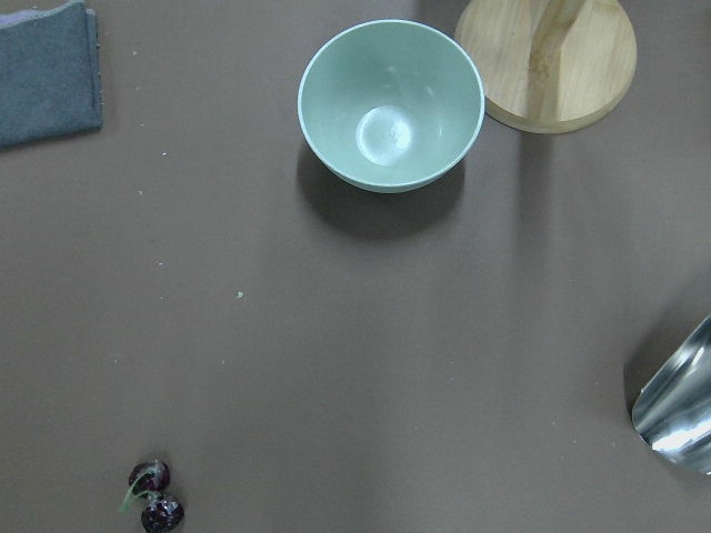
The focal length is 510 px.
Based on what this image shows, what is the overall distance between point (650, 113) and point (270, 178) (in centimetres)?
31.5

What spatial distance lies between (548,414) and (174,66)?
415 millimetres

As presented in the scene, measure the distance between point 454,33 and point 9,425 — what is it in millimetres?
475

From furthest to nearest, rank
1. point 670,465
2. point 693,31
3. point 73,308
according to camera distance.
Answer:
point 693,31 → point 73,308 → point 670,465

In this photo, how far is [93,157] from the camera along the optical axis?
0.430 metres

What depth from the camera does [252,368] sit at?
38.6 centimetres

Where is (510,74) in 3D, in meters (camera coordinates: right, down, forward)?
(0.126, -0.156, 0.420)

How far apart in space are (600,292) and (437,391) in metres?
0.145

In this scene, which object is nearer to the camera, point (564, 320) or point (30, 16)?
point (564, 320)

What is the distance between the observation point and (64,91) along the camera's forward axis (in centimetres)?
43.4

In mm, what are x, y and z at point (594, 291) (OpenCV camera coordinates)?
(180, 20, 389)

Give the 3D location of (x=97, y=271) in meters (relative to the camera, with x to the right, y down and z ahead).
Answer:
(-0.206, 0.005, 0.408)

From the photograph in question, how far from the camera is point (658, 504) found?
1.162ft

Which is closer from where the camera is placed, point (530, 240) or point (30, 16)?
point (530, 240)

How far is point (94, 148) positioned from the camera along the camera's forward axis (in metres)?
0.432

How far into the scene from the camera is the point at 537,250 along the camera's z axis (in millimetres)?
398

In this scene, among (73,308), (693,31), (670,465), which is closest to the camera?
(670,465)

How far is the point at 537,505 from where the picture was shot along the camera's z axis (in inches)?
14.06

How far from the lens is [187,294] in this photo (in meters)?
0.401

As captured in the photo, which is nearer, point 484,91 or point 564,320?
point 564,320

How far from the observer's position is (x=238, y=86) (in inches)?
17.31

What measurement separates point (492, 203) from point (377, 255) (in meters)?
0.101

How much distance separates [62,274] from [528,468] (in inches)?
15.07
